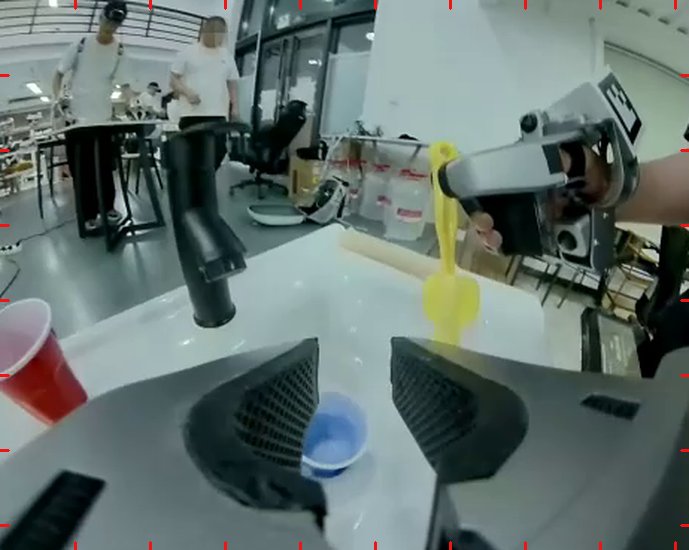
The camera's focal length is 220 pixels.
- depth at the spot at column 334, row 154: 1.95m
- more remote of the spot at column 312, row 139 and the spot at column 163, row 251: the spot at column 312, row 139
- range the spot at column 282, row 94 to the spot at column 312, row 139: 1.09m
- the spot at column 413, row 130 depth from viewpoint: 2.00m
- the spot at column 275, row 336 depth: 0.24m
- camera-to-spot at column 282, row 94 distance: 3.00m
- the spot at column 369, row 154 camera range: 2.20m
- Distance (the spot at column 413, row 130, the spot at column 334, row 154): 0.92m
